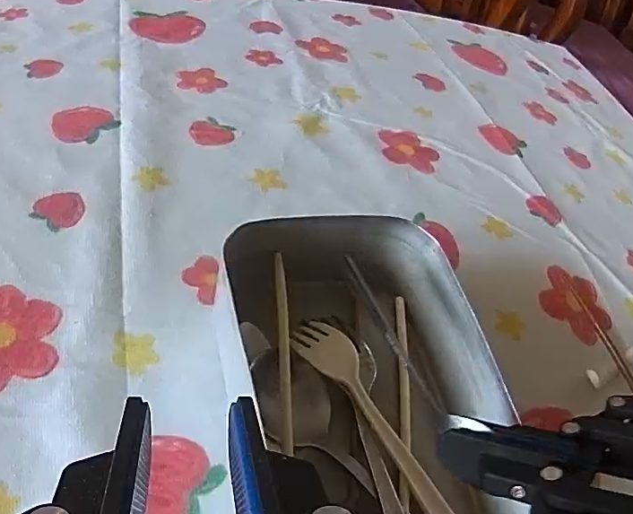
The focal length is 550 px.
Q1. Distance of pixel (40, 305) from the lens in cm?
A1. Roughly 27.2 centimetres.

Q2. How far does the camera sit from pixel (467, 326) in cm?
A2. I'd estimate 27.4 centimetres.

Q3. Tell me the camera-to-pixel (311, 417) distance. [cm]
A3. 26.3 centimetres, roughly.

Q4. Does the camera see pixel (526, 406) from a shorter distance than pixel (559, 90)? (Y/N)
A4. Y

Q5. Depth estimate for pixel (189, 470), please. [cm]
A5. 23.7 centimetres from the camera.

